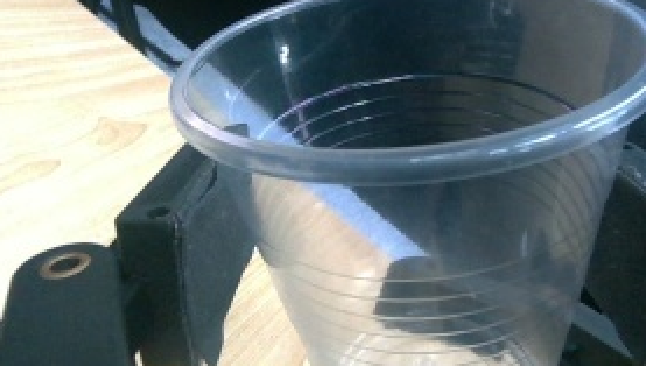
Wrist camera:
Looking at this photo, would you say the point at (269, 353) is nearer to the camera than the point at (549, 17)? no
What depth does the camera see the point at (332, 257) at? The point at (332, 257) is at a depth of 72mm.
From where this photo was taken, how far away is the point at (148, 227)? The point at (148, 227) appears at a camera distance of 73mm.
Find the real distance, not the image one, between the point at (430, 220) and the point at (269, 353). The actual distance between the point at (430, 220) and the point at (269, 353) is close to 214mm.
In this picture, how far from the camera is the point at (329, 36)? The point at (329, 36) lies at roughly 119mm from the camera.
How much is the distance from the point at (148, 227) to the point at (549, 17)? The actual distance between the point at (148, 227) and the point at (549, 17) is close to 80mm.
